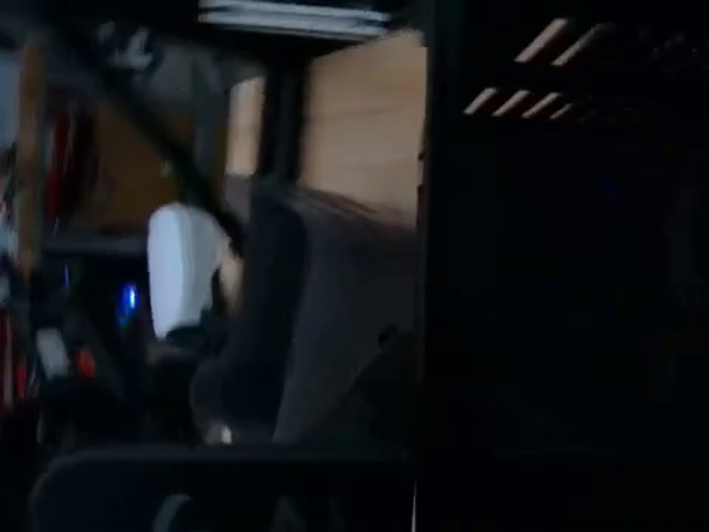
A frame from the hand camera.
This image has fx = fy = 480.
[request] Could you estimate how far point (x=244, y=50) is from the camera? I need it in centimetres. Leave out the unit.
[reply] 51.2
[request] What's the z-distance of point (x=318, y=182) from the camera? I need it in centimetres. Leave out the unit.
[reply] 53.7
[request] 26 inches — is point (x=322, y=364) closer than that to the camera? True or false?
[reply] True
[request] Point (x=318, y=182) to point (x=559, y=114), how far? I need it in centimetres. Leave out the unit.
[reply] 34.4
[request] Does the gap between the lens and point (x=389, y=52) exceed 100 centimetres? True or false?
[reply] False
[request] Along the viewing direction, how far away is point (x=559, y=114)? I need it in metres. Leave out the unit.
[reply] 0.222
